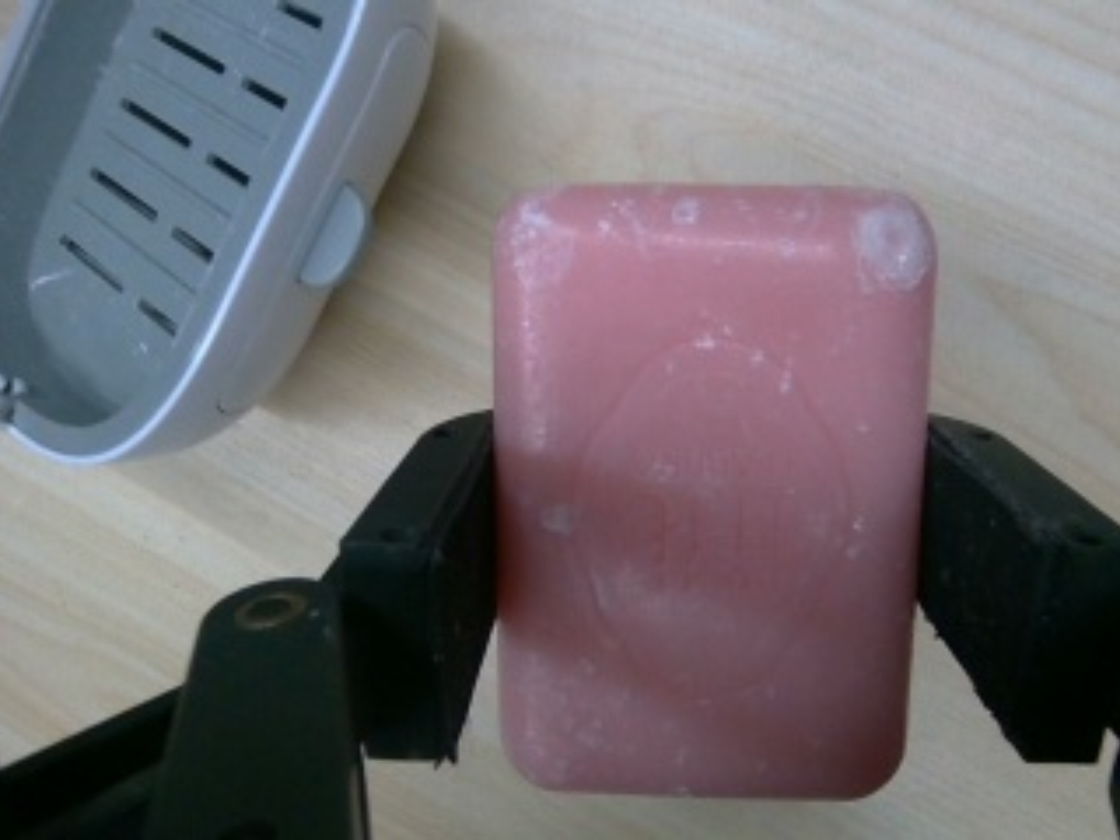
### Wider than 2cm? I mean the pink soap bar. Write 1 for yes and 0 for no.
1

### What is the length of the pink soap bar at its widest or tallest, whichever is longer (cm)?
I'd say 6.8cm.

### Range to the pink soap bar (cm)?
It's roughly 8.0cm from the lens.

